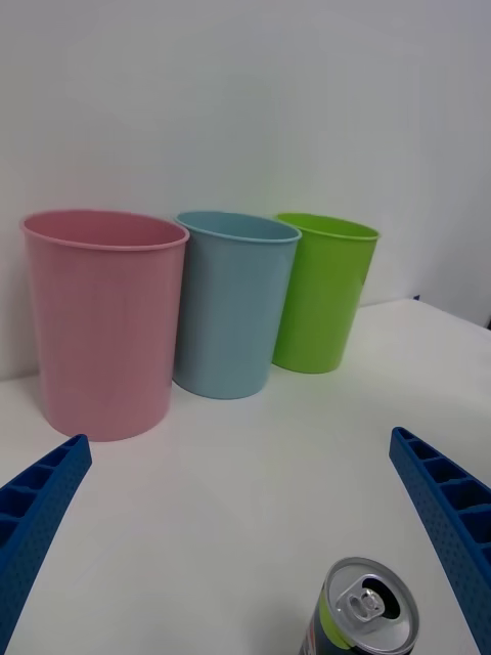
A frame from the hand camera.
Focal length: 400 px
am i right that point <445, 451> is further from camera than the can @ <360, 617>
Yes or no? Yes
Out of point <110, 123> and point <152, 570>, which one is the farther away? The farther one is point <110, 123>.
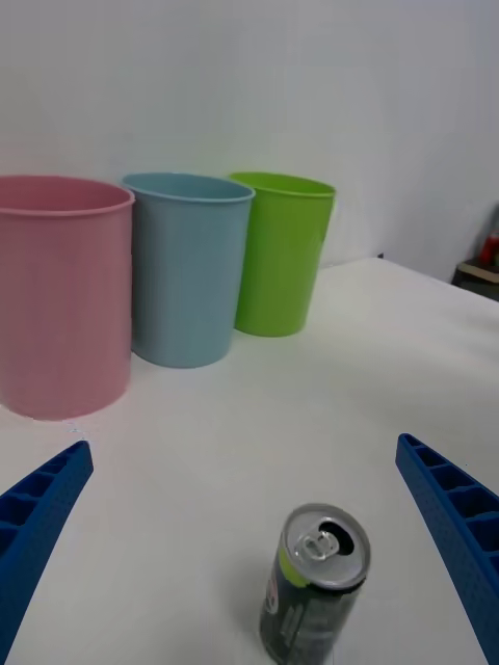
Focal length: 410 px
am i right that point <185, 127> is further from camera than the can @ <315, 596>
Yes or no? Yes
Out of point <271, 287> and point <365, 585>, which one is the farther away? The farther one is point <271, 287>.
